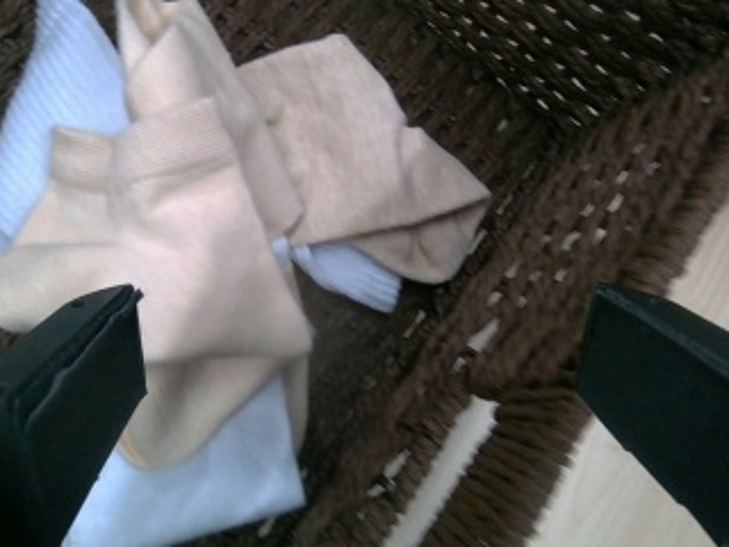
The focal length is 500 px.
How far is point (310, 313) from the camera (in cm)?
20.6
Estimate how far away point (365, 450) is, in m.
0.167
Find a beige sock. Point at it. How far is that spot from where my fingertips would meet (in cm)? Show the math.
Where the fingertips would meet: at (352, 306), depth ≈ 11.4 cm
Beige sock: at (392, 197), depth ≈ 19.5 cm
Ahead = object depth − fingertip depth = 19.5 − 11.4 = 8.1 cm
Right of the fingertips ≈ 2.3 cm
Down from the fingertips ≈ -3.8 cm
Distance = √(ahead² + right² + down²) = √(8.1² + 2.3² + (-3.8)²) = 9.2 cm
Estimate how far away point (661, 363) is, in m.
0.074
